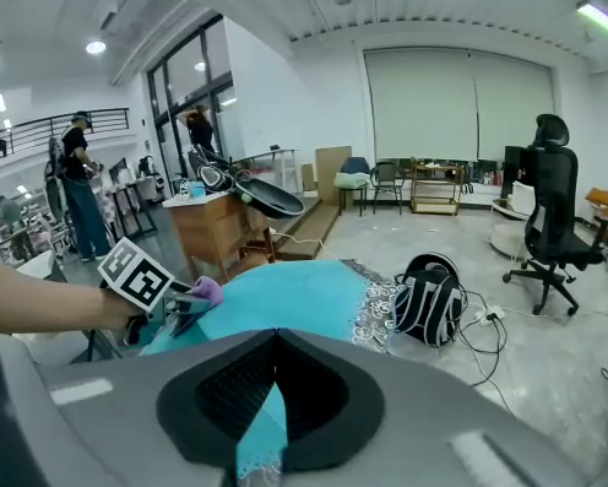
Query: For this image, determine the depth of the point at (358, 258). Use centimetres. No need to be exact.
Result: The depth is 169cm.
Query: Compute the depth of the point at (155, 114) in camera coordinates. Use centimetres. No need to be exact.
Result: I'd estimate 382cm.
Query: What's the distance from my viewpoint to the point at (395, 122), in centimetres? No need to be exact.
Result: The camera is 250cm from the point at (395, 122).
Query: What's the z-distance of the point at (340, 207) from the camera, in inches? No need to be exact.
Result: 108in, roughly.
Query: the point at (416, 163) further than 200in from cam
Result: No
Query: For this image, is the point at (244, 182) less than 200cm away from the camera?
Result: Yes
